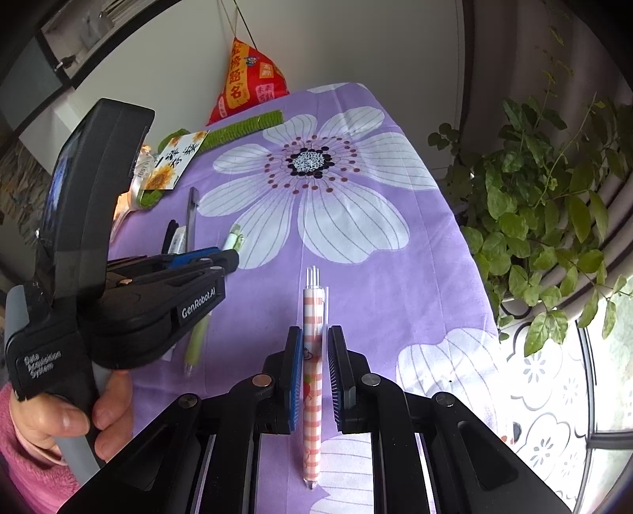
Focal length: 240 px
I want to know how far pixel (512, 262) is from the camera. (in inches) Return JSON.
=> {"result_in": 14.0}
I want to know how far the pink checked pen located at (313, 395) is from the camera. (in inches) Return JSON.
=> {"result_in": 4.4}
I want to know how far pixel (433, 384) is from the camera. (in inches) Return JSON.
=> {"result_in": 4.8}
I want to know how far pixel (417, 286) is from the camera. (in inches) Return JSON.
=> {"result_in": 6.0}
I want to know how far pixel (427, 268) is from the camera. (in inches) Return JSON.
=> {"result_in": 6.2}
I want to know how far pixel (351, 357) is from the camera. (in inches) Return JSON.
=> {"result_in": 3.7}
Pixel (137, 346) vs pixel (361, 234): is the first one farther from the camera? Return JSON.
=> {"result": false}
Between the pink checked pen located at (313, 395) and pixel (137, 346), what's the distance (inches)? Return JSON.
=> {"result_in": 3.4}
